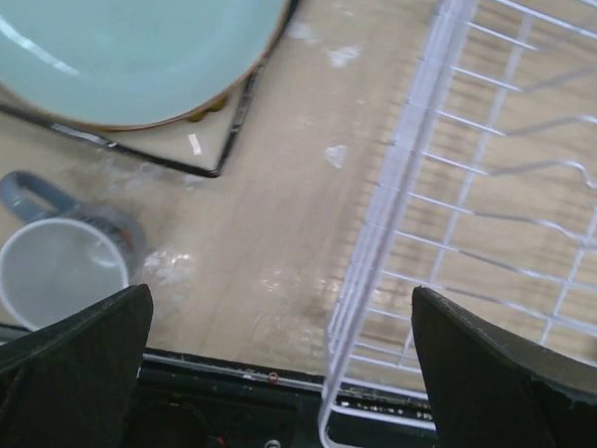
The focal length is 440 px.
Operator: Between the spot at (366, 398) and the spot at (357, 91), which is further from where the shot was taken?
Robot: the spot at (366, 398)
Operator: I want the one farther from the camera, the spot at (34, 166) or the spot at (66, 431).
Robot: the spot at (34, 166)
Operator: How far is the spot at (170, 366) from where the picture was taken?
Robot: 34.6 cm
